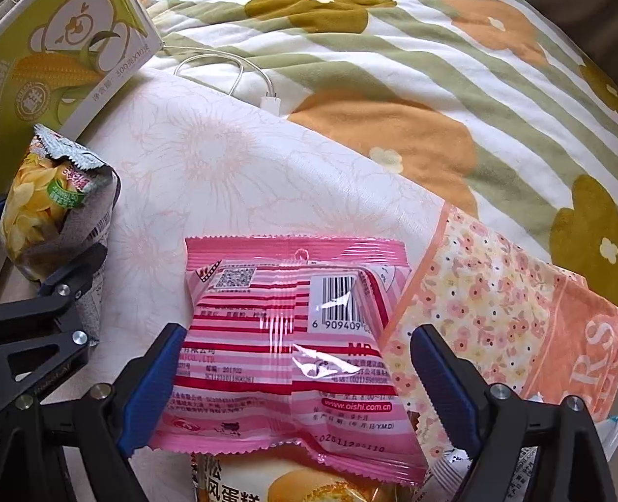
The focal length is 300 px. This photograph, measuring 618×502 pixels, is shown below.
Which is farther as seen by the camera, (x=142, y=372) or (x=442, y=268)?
(x=442, y=268)

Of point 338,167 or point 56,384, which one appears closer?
point 56,384

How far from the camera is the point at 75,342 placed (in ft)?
0.299

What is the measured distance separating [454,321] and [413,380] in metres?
0.041

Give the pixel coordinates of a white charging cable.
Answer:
[270, 105]

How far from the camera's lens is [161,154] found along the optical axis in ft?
0.588

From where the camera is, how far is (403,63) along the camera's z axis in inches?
15.93

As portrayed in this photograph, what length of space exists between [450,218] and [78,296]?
0.706 ft

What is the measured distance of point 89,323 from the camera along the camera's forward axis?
14.1cm

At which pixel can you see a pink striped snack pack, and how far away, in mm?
(296, 354), 91 mm

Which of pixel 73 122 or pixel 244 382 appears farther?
pixel 73 122

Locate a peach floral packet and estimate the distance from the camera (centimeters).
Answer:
(517, 319), 15.3 centimeters

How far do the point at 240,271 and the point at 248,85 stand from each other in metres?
0.370

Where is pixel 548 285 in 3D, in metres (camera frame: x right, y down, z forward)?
(0.171, 0.025, 0.164)

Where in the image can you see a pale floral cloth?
(208, 167)

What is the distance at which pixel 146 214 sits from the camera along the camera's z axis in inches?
6.70

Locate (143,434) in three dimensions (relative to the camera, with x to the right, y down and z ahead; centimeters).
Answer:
(-4.8, 5.4, 6.7)

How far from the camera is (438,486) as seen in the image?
8.9cm

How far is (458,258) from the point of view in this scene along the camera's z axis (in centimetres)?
16.4

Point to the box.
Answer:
[50, 54]

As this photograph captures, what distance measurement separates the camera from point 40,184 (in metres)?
0.100

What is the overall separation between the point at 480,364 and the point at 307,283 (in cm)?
12.1
